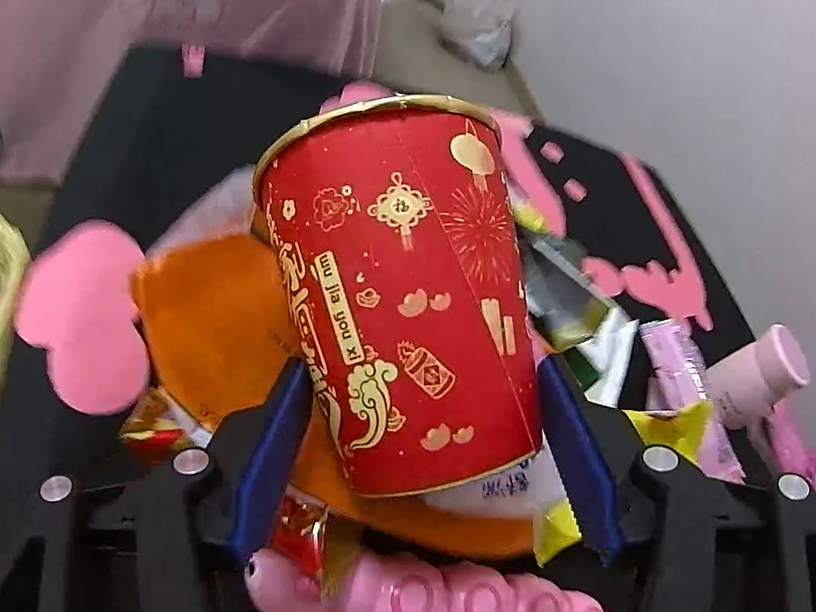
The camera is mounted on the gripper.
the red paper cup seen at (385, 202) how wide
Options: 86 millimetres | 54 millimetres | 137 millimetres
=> 54 millimetres
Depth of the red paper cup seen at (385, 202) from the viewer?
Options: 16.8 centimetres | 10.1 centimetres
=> 10.1 centimetres
